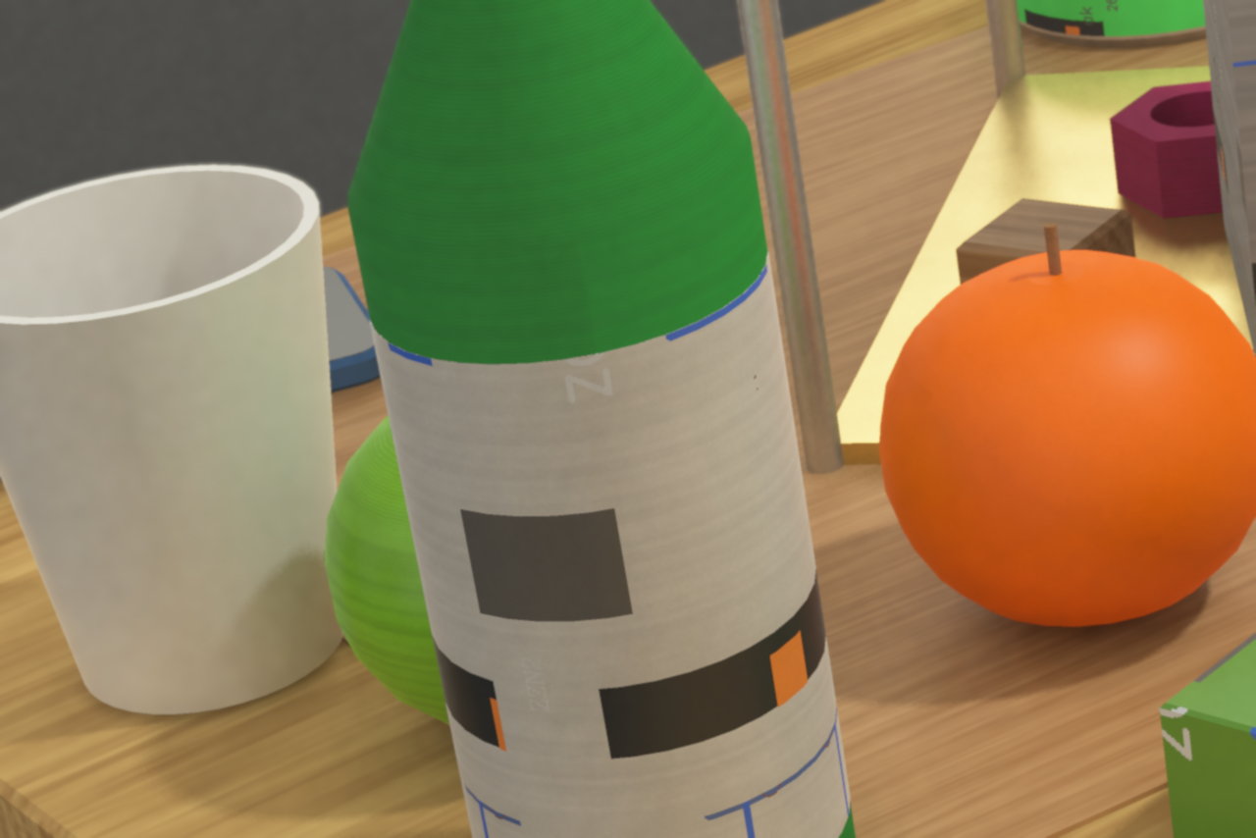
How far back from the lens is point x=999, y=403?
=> approximately 71.0 centimetres
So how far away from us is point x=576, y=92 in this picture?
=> approximately 59.3 centimetres
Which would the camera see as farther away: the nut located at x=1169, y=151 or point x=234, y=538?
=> the nut located at x=1169, y=151
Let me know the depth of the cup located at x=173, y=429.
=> approximately 73.7 centimetres
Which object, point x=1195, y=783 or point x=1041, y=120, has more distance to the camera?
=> point x=1041, y=120
